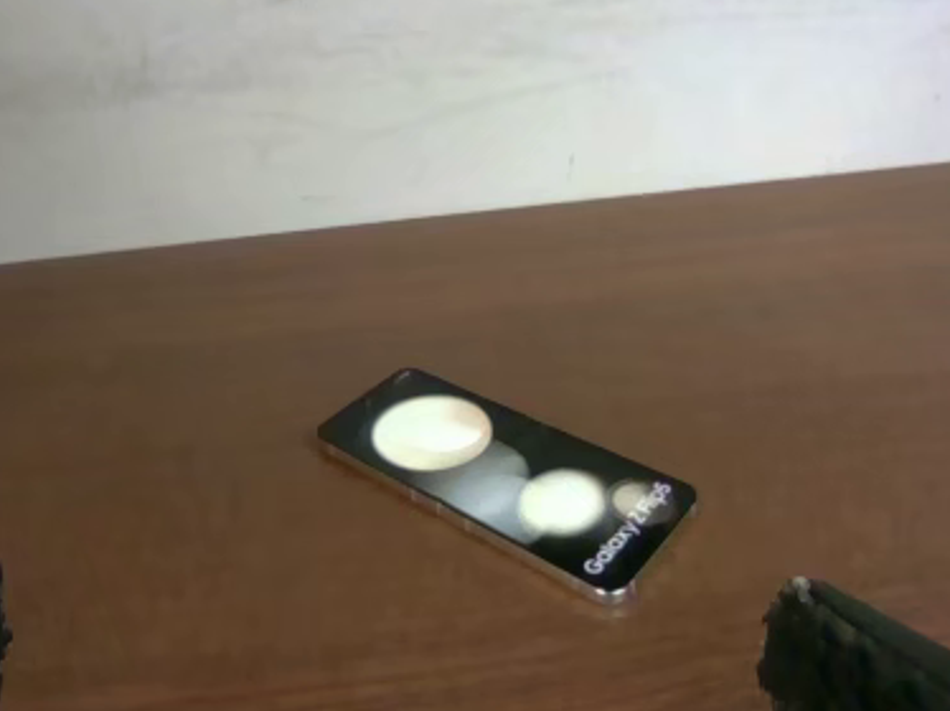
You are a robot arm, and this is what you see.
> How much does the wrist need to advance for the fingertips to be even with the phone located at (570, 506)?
I'd say 19.8 cm.
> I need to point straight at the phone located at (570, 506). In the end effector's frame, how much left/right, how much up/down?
Go 6.9 cm right and 14.1 cm down.
